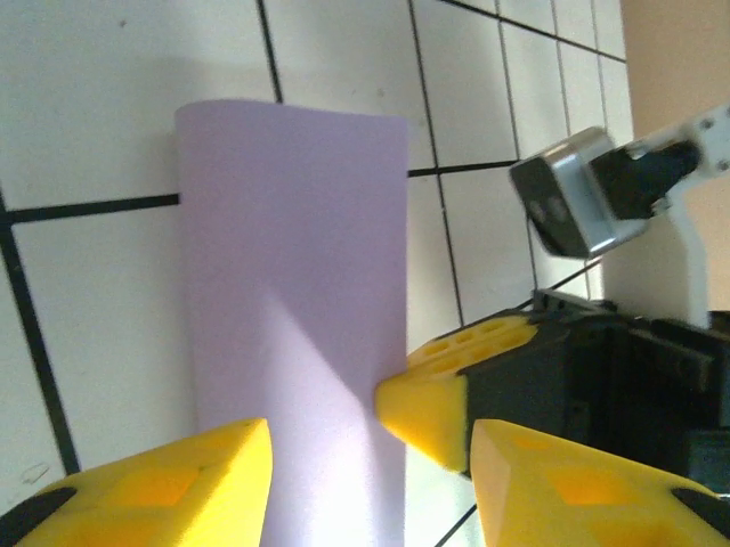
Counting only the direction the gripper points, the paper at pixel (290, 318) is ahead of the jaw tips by 75 mm.
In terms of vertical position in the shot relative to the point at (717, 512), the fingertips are further up.
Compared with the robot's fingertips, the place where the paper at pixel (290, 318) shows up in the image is higher.
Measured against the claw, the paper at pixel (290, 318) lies left.
